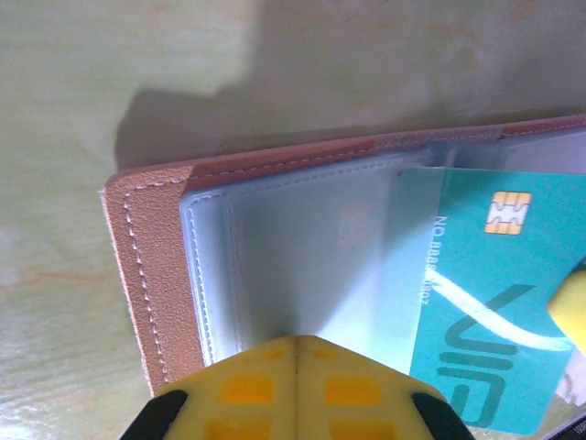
1. is the camera less than 4 centimetres away from the spot at (353, 142)
No
2. Please report the distance between the lens and the spot at (566, 401). A rough figure will do. Say it as you would aloud.
Thirty-one centimetres
3. Find the depth of the spot at (405, 160). A rough figure will do. Say it as you would aloud.
Nine centimetres
4. Depth estimate for the spot at (467, 175), please. A rough figure will do. Say it as you would aloud.
Nine centimetres
5. In terms of distance from the camera, does the spot at (170, 104) exceed the spot at (560, 361)?
No
6. How far back from the lens is the spot at (136, 156)? A rough figure will do. Say it as you would aloud.
Seven centimetres
7. Judging from the image, how far is the spot at (560, 361) from the spot at (467, 175)? A rough figure will do. Say it as you would aloud.
Six centimetres
8. what is distance between the spot at (353, 142) and the spot at (566, 401)
A rough figure will do. Say it as you would aloud.
Thirty-seven centimetres
